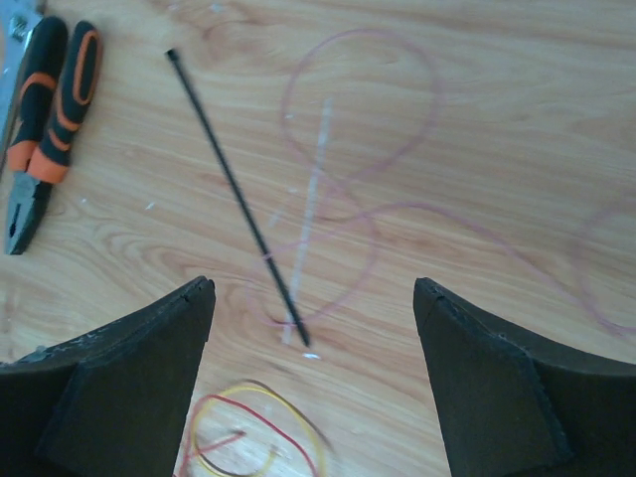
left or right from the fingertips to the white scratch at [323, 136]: right
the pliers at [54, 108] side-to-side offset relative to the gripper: left 21.8 cm
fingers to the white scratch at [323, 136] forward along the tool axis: 14.0 cm
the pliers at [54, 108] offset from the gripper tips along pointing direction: 21.5 cm
